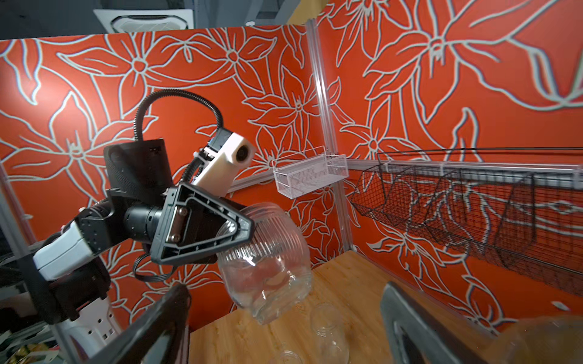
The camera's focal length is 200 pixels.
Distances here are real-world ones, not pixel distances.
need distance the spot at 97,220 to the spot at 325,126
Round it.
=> 80 cm
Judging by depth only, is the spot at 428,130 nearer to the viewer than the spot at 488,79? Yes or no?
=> no
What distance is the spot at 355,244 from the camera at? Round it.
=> 96 cm
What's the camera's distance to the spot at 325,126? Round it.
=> 89 cm
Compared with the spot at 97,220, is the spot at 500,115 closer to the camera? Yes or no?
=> no
